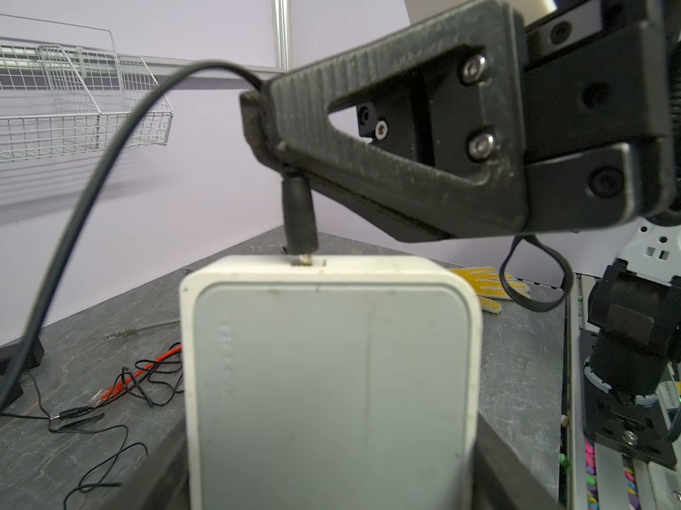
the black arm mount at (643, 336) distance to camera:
34.4 centimeters.
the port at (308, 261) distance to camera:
8.0 centimeters.
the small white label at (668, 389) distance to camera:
41.6 centimeters.
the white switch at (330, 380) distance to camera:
7.6 centimeters.
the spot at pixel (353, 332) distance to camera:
7.5 centimeters.
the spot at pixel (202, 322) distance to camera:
7.4 centimeters.
